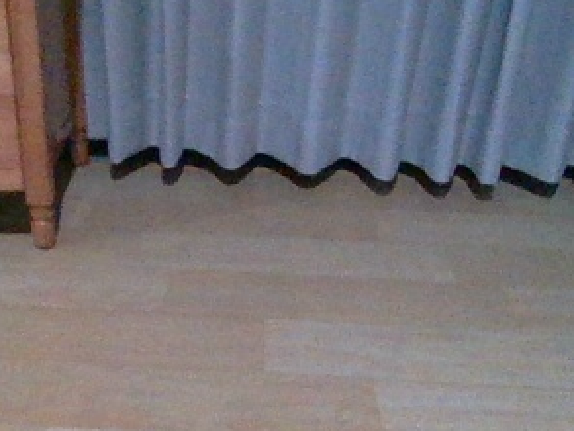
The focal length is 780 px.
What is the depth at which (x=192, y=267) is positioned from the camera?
4.051ft

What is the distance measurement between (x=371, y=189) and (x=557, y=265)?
0.381 meters

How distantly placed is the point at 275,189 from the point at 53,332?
59.3 cm

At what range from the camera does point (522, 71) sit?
1.423 m

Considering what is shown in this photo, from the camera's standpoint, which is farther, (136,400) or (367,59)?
(367,59)

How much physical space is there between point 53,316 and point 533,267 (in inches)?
30.09

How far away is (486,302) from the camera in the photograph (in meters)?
1.204

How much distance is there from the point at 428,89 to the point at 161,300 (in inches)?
24.66

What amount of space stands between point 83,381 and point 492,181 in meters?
0.889

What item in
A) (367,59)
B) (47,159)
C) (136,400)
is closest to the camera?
(136,400)

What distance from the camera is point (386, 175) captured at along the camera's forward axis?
1504mm

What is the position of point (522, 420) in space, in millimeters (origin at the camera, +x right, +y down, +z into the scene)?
(285, 251, 971)

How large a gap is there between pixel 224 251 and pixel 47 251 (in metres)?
0.290

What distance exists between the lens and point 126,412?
91.8cm

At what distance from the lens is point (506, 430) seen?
0.954 metres

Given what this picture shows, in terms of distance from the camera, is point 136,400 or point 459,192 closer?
point 136,400

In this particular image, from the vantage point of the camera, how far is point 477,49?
1.391 m

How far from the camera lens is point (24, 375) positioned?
96.2 cm

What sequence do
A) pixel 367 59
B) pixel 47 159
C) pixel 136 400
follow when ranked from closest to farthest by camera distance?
pixel 136 400 → pixel 47 159 → pixel 367 59

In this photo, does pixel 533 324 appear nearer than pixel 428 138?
Yes

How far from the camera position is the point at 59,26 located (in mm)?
1249

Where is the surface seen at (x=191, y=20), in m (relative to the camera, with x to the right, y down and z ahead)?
(-0.168, -0.333, 1.370)

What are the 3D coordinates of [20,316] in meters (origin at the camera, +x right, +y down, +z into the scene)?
(-0.382, 0.144, 1.078)
